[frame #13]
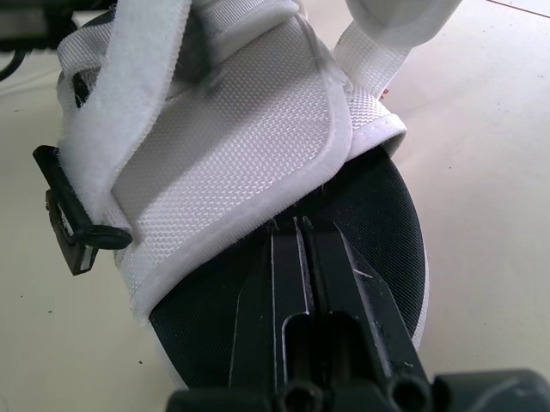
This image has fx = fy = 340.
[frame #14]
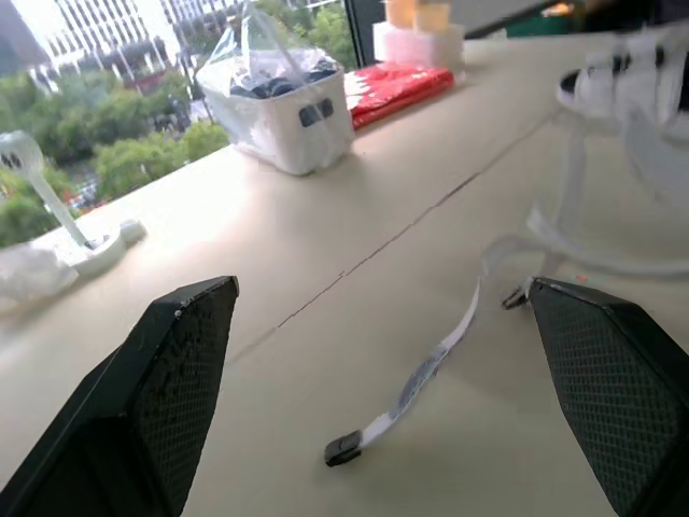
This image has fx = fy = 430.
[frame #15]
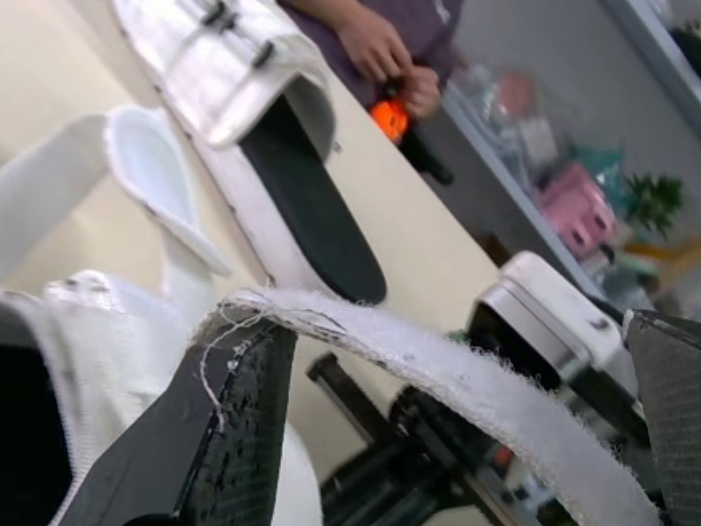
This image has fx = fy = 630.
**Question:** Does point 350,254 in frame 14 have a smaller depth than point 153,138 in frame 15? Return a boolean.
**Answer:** False

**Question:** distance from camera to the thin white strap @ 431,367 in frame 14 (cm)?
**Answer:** 20.3 cm

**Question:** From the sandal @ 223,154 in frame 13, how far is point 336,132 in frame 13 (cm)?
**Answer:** 2.9 cm

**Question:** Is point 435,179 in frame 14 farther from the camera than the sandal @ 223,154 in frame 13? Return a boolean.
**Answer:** True

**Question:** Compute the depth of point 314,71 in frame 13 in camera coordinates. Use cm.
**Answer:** 8.9 cm

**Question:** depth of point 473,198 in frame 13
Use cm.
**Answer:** 13.0 cm

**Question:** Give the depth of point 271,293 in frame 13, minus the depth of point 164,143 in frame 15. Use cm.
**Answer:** -13.8 cm

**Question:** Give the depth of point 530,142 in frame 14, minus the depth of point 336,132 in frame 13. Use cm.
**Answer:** 29.2 cm

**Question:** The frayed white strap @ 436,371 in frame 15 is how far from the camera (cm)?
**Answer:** 7.9 cm

